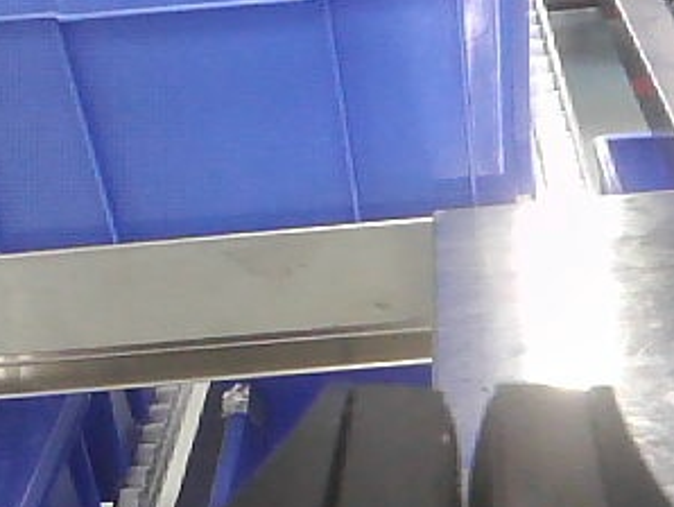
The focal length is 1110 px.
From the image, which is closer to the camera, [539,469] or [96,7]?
[539,469]

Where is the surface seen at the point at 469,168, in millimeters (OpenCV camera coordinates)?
(73, -47, 610)

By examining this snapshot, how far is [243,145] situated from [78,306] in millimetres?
149

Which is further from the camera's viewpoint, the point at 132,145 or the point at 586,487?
the point at 132,145

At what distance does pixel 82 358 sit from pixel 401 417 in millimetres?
603

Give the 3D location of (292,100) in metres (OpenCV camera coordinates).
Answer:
(-0.023, -0.080, 0.587)

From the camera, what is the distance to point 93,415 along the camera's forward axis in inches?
52.00

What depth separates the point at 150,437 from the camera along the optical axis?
4.668ft

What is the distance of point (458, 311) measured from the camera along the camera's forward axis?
0.497 metres

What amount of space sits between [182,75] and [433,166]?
0.142 meters

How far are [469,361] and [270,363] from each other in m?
0.253

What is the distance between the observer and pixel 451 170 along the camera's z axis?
0.611 m

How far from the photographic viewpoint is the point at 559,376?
0.435 m

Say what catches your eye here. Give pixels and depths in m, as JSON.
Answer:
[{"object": "shelf", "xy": [75, 311], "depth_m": 0.674}]

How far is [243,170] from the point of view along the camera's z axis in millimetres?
618

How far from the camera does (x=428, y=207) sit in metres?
0.627

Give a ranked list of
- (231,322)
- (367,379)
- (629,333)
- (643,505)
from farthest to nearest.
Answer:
(367,379), (231,322), (629,333), (643,505)

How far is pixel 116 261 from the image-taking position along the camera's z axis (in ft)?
2.137
